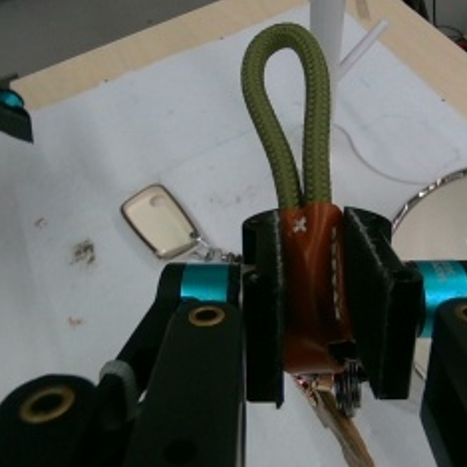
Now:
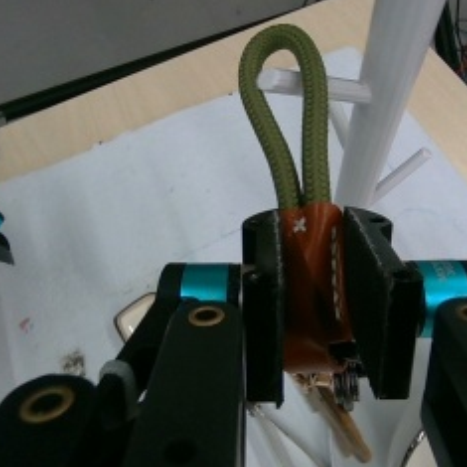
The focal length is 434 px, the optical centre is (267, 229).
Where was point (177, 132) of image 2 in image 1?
[175, 68]
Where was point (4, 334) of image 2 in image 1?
[21, 232]
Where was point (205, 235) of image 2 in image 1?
[202, 144]
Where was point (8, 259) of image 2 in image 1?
[28, 137]
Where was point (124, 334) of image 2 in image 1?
[130, 219]
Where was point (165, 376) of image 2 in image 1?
on the gripper
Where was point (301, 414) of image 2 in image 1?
hidden
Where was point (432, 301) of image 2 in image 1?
on the gripper
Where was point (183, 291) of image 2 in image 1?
on the gripper
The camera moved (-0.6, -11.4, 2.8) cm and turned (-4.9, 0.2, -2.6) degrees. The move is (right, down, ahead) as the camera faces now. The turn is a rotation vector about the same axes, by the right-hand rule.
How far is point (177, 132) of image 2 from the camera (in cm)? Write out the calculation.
In image 1: (175, 68)
Lens distortion: small
Without the rotation = (175, 68) rotated by (4.9, -0.2, 2.6) degrees = (179, 20)
Disparity in y = 20 − 132 = -112 px
Pixels from centre = 20 − 229 = -209 px
Depth = (focal length × move down − pixels from centre × move ahead) ÷ disparity = (434 × (-11.4) − (-209) × 2.8) ÷ (-112) = (-4947.6 − (-585.2)) ÷ (-112) = -4362.4 ÷ (-112) = 38.9 cm
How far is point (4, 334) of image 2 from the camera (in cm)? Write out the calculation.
In image 1: (21, 232)
Lens distortion: small
Without the rotation = (21, 232) rotated by (4.9, -0.2, 2.6) degrees = (19, 184)
Disparity in y = 184 − 334 = -150 px
Pixels from centre = 184 − 229 = -45 px
Depth = (focal length × move down − pixels from centre × move ahead) ÷ disparity = (434 × (-11.4) − (-45) × 2.8) ÷ (-150) = (-4947.6 − (-126)) ÷ (-150) = -4821.6 ÷ (-150) = 32.1 cm
